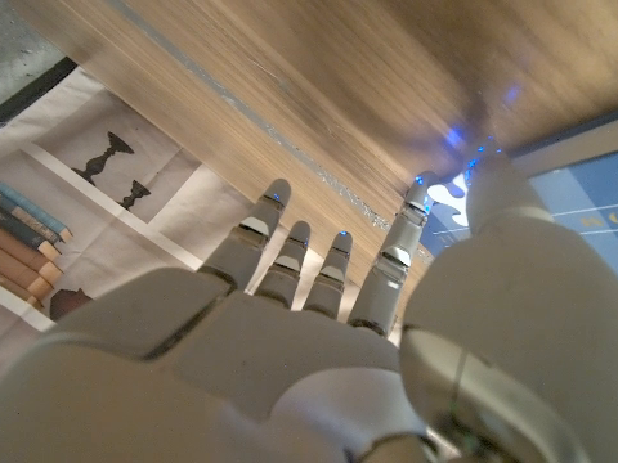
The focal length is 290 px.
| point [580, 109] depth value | 0.097 meters |
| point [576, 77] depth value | 0.091 meters |
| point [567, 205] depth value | 0.104 meters |
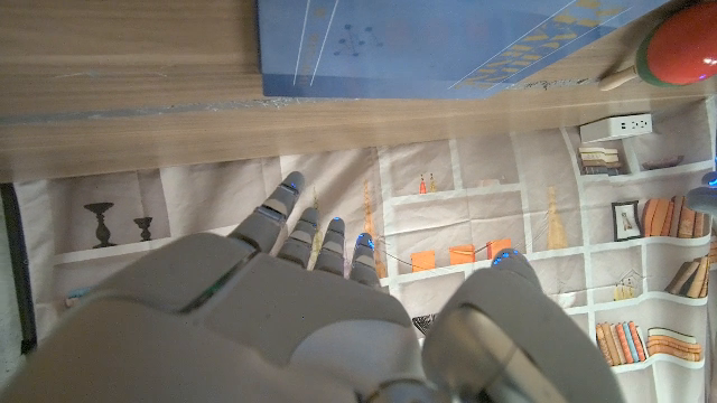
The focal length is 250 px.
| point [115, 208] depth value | 0.468 meters |
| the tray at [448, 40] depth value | 0.163 meters |
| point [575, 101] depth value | 0.431 meters |
